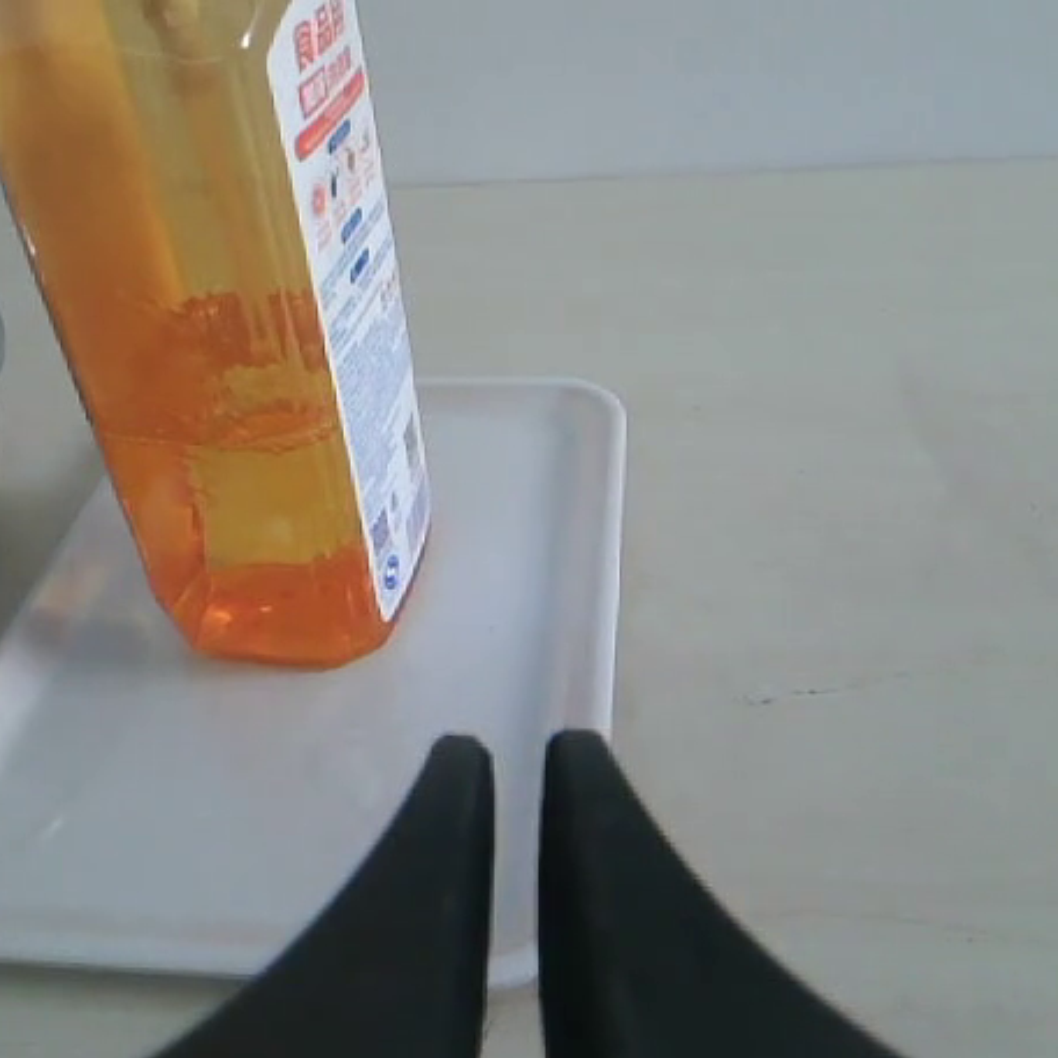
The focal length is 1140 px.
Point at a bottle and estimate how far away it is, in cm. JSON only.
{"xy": [184, 145], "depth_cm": 26.0}
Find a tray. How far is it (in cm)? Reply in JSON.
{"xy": [179, 841], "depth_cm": 31.9}
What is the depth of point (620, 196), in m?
0.647
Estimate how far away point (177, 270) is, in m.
0.279
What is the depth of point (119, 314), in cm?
28.7
